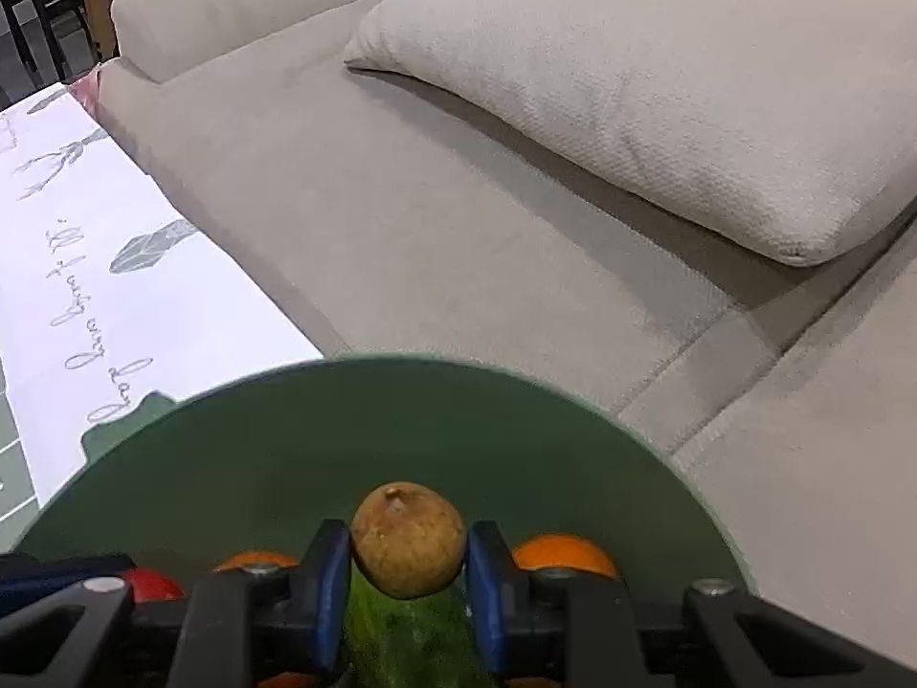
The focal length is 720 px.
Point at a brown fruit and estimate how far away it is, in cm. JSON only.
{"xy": [408, 528], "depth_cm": 13.5}
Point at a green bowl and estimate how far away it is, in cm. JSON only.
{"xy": [248, 464], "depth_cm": 20.9}
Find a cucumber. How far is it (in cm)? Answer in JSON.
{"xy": [413, 654], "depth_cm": 17.2}
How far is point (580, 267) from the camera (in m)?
0.336
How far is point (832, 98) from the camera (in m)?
0.259
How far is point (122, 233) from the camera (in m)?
0.464
